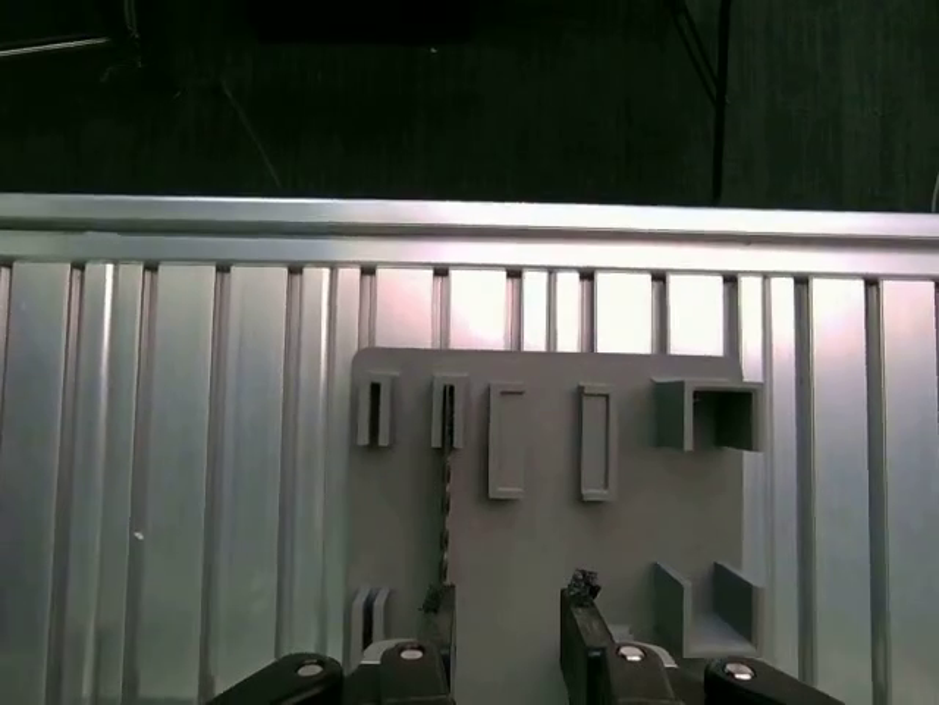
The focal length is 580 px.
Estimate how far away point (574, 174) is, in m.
1.12
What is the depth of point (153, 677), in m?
0.30
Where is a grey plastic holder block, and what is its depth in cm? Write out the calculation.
Pixel: (690, 403)
Endpoints: (656, 415), (762, 415)
Span in the image = 762 - 656 = 106 px
Physical span ≈ 4.9 cm
Depth = focal length * physical span / span in the image = 580 * 4.9 / 106 = 26.8 cm
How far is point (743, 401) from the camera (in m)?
0.28
